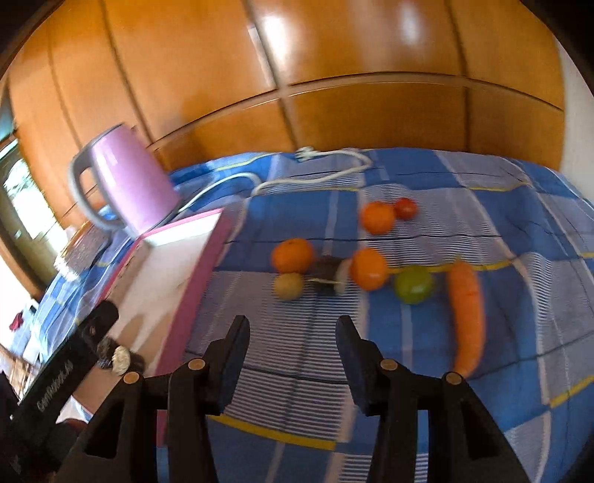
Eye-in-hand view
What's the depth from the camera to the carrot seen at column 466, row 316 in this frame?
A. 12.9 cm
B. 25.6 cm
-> A
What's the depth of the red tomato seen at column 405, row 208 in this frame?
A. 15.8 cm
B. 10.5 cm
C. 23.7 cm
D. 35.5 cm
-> C
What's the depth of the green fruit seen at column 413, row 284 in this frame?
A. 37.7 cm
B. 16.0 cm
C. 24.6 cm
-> B
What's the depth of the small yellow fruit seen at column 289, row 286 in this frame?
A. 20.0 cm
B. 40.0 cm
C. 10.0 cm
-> A
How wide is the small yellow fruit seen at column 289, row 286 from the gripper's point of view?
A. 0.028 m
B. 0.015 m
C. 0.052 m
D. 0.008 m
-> A
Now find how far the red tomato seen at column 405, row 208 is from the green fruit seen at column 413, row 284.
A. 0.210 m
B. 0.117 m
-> B
